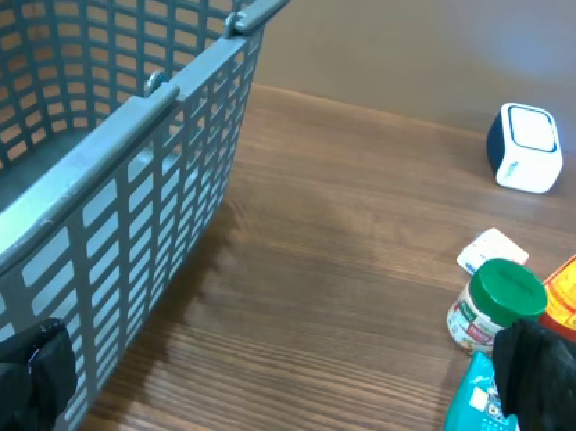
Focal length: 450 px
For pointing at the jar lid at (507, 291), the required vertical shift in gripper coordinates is down.
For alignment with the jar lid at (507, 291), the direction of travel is right.
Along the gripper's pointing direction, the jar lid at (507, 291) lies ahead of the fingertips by 26 centimeters.
